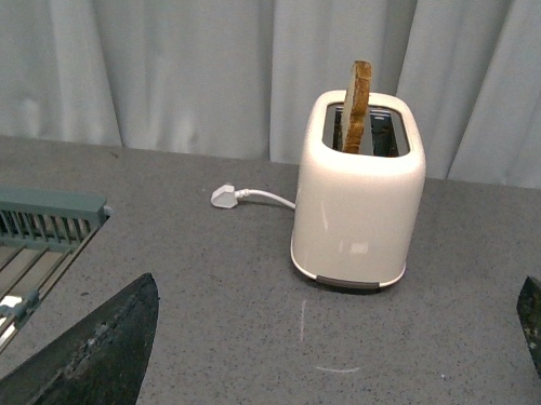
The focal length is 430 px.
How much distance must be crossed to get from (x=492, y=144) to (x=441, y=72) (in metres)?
0.146

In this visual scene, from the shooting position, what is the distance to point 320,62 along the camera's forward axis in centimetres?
64.5

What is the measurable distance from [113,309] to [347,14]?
608 mm

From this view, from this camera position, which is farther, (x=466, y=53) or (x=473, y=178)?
(x=473, y=178)

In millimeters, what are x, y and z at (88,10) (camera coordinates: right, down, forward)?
(-269, -285, 657)

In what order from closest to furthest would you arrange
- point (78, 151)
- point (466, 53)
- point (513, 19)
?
point (513, 19) → point (466, 53) → point (78, 151)

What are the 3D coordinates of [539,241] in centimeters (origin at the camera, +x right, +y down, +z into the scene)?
(37.4, 5.4, 57.5)

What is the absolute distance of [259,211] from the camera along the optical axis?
0.620m

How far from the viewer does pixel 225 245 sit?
55.3cm

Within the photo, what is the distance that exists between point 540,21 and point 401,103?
8.72 inches

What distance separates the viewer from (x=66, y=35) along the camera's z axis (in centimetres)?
68.7

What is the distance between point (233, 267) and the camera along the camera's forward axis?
51.9 cm

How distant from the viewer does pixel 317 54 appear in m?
0.639

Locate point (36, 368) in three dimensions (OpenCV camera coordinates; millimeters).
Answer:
(-37, 26, 69)

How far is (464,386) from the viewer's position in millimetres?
387

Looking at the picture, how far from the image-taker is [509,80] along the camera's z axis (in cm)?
60.3

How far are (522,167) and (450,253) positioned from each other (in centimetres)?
25.7

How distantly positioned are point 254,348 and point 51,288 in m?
0.244

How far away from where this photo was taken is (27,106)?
2.549 ft

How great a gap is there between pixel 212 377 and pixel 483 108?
534 mm

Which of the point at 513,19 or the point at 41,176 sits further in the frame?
the point at 41,176

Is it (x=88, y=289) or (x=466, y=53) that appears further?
(x=466, y=53)

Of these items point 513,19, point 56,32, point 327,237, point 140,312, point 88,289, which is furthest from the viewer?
point 56,32
